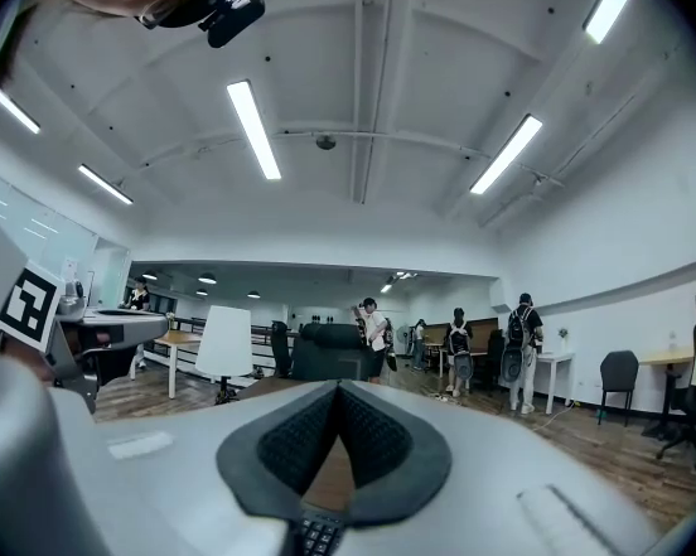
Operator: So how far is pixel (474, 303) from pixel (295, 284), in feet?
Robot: 16.7 ft
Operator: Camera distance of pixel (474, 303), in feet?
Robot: 14.8 ft
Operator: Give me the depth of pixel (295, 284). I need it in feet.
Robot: 18.5 ft
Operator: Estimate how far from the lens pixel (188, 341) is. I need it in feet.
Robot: 6.8 ft
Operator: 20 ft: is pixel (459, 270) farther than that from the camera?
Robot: No
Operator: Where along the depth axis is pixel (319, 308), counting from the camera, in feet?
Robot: 17.9 ft
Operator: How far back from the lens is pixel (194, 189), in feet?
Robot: 10.8 ft
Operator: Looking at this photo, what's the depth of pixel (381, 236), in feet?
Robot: 11.3 ft
